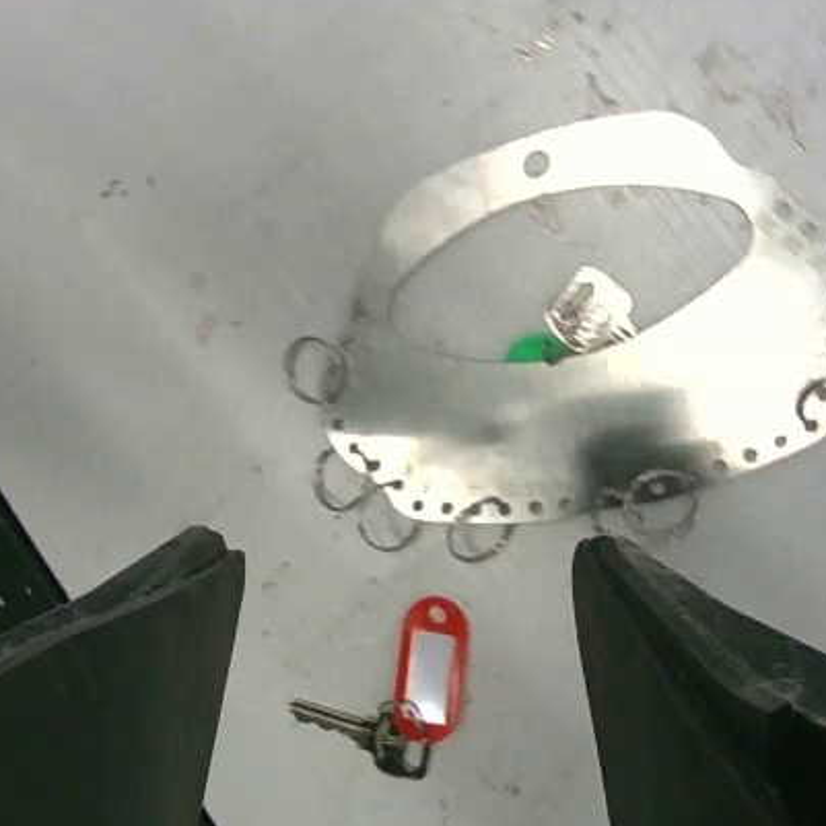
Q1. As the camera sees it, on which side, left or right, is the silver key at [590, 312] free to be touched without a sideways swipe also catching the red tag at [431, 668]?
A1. Right.

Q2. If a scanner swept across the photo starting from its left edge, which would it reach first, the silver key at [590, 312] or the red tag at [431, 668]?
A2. The red tag.

